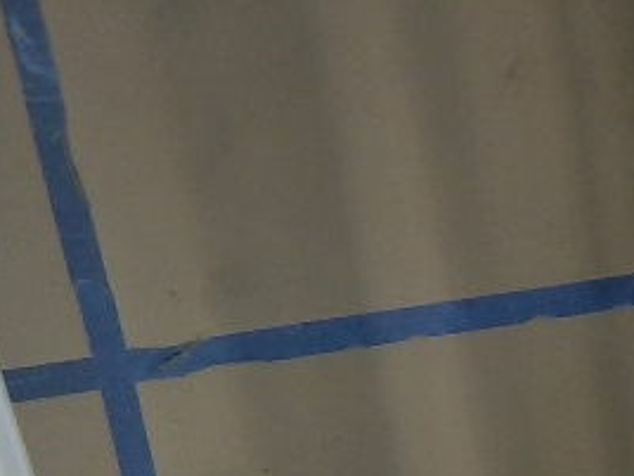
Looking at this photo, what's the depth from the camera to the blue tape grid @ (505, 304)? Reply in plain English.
The blue tape grid @ (505, 304) has a depth from the camera of 12.4 inches.
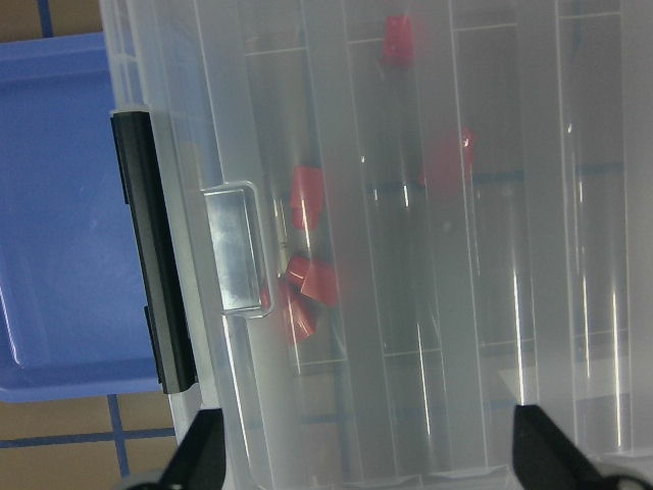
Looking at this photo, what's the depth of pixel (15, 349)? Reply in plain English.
Pixel (15, 349) has a depth from the camera of 18.5 inches.
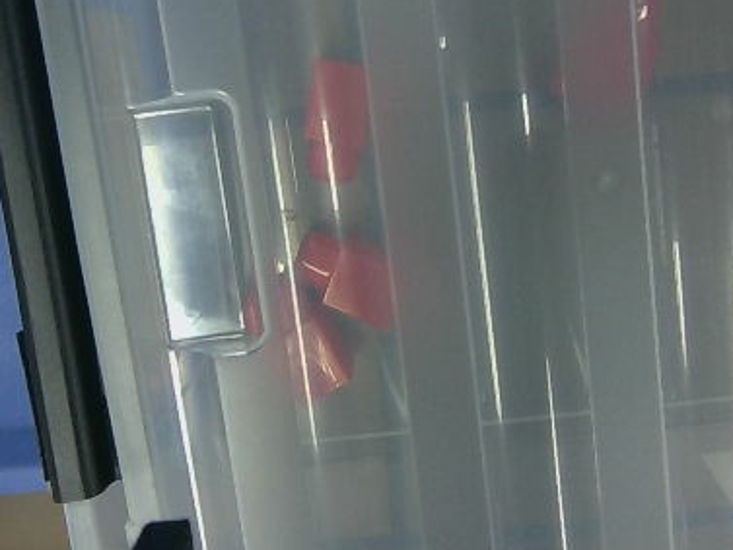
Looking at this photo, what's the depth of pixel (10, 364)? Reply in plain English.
Pixel (10, 364) has a depth from the camera of 18.6 inches.
